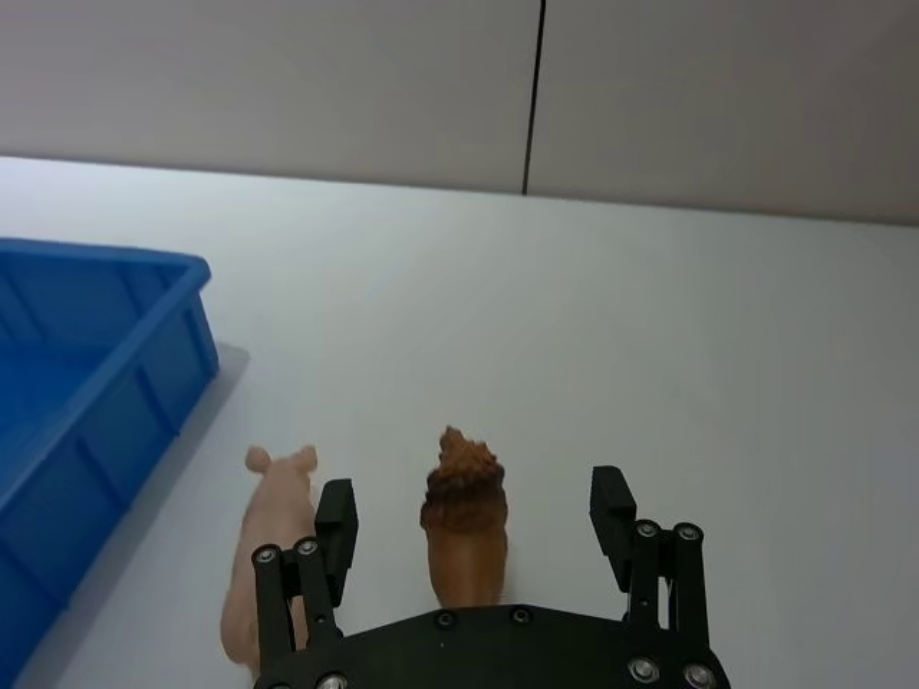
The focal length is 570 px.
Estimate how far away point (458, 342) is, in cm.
37.7
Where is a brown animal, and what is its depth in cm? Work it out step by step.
Position in the image: (464, 510)
Edge pixels: (421, 518), (506, 518)
Span in the image = 506 − 421 = 85 px
True span ≈ 3.1 cm
Distance = focal length × true span ÷ span in the image = 570 × 3.1 ÷ 85 = 20.8 cm
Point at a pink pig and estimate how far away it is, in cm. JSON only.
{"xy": [279, 517], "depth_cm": 21.3}
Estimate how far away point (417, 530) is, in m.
0.271
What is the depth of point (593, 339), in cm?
38.3
